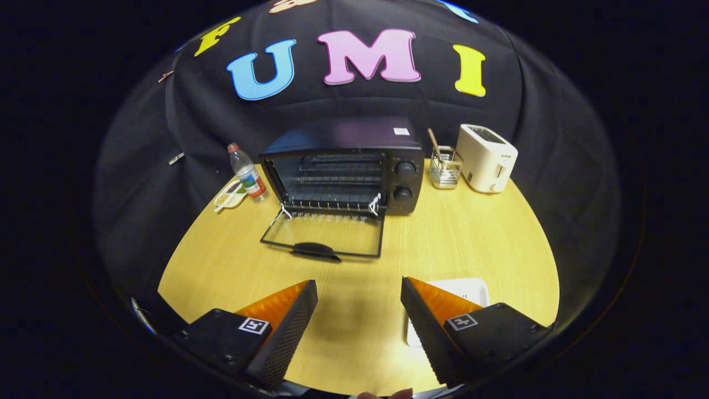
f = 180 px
Of the spot at (312,186) and the spot at (353,303), the camera is closer to the spot at (353,303).
Measured from the camera, the spot at (437,267) is 30.7 cm away.
By my estimate, the spot at (443,154) is 50.0 cm from the camera.
